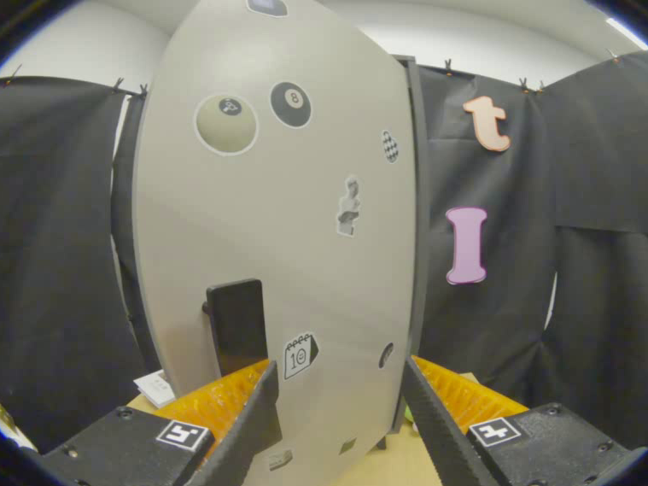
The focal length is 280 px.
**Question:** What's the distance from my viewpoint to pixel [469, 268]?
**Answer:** ~91.8cm

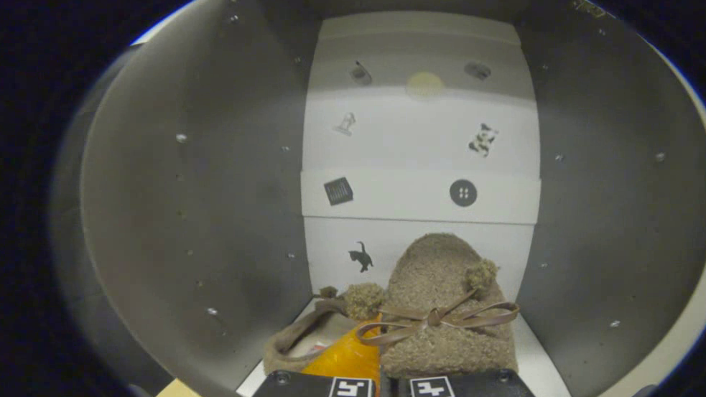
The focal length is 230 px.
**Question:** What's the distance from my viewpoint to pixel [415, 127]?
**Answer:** ~29.9cm

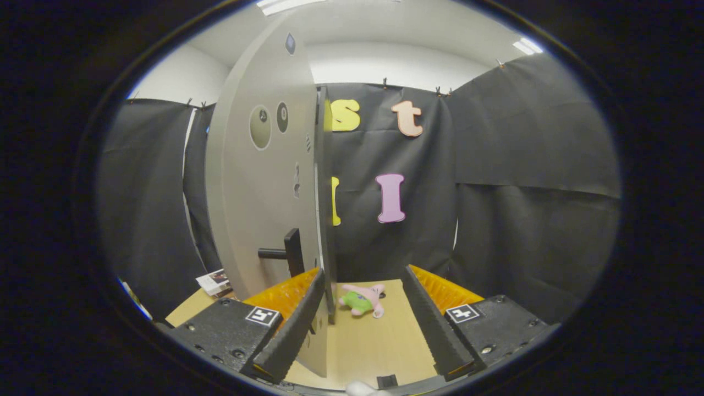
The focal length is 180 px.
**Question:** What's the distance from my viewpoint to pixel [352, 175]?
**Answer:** ~100.3cm

